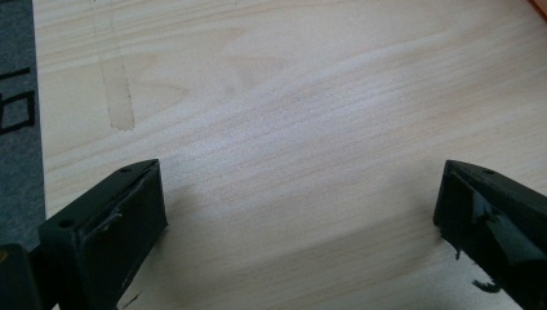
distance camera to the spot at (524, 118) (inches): 4.2
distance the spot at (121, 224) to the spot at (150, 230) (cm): 1.3
